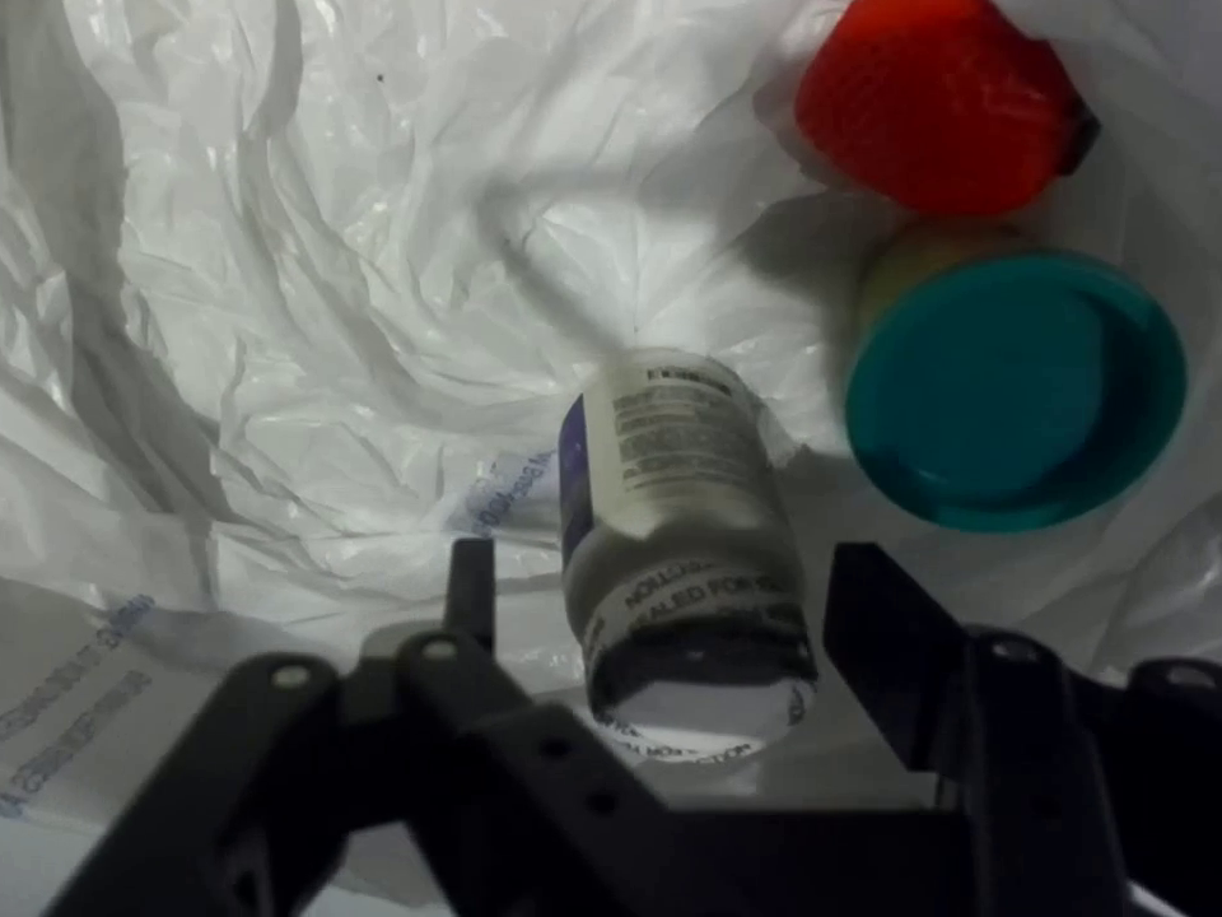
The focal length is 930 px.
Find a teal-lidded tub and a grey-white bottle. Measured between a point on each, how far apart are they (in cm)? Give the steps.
Teal-lidded tub: at (1012, 383), depth ~ 15.9 cm
Grey-white bottle: at (682, 511), depth ~ 17.3 cm
Offset in the image plane ~ 5.8 cm
Depth offset = 17.3 - 15.9 = 1.4 cm
Distance = sqrt(offset in the image plane**2 + depth offset**2) = sqrt(5.8**2 + 1.4**2) = 6.0 cm
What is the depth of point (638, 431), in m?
0.194
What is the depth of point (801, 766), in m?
0.178
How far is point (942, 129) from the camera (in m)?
0.154
